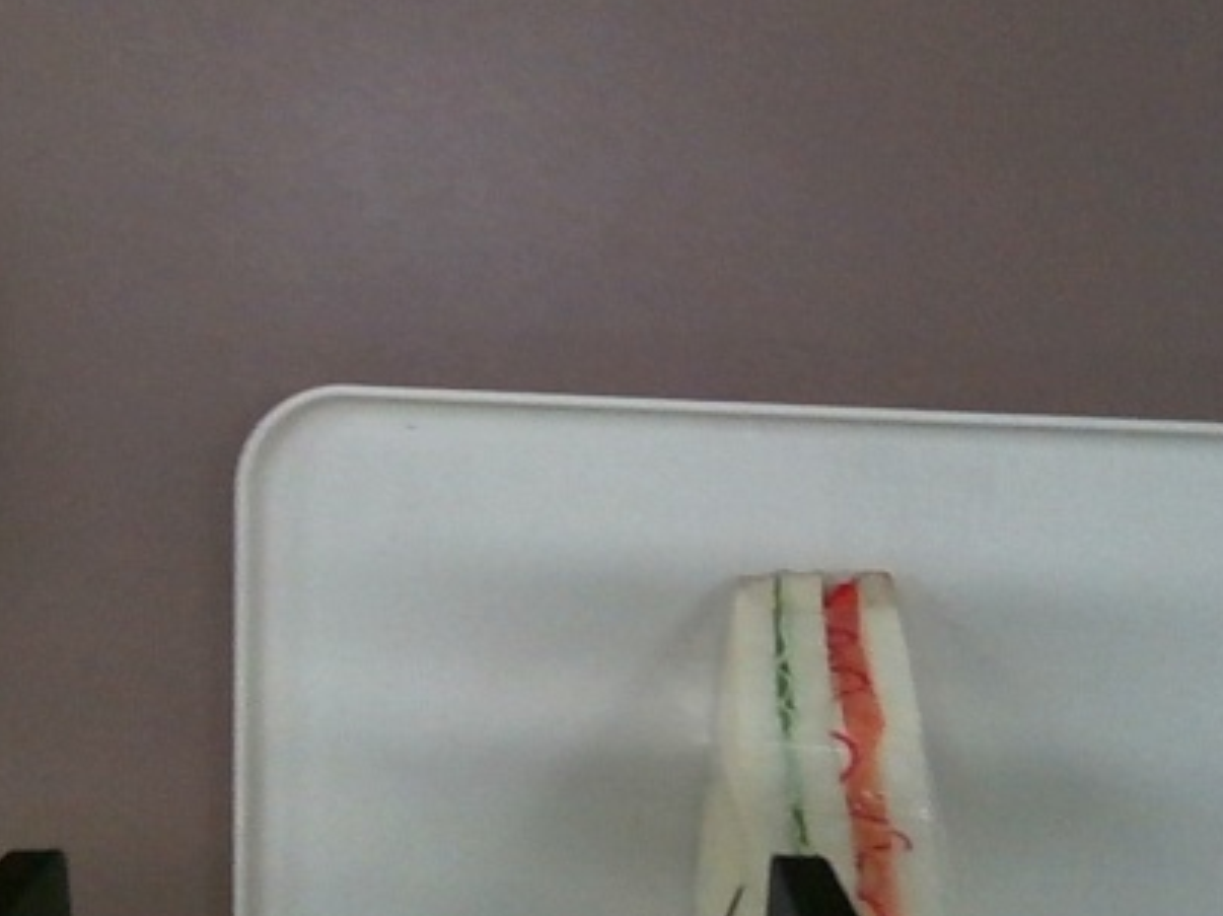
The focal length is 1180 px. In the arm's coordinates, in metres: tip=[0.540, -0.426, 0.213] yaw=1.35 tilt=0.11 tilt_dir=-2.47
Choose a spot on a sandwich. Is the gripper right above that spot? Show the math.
Sandwich: at (819, 795)
Going straight down, the gripper lands at: (530, 590)
Error right in the image ≈ 0.081 m
Error up in the image ≈ -0.045 m
Image right, in the arm's axes = (cos(yaw), sin(yaw)) = (cos(1.35), sin(1.35)) = (0.219, 0.976)
Image up, in the arm's axes = (-sin(yaw), cos(yaw)) = (-0.976, 0.219)
Move = error right × image right + error up × image up = 0.081 × (0.219, 0.976) + (-0.045) × (-0.976, 0.219) = (0.062, 0.069) m
Goal = tip + move = (0.540, -0.426) + (0.062, 0.069) = (0.602, -0.357) m
Length of the move = √(0.062² + 0.069²) = 0.093 m
Lined up (within 0.02 m)? 0.093 ≥ 0.02, so no
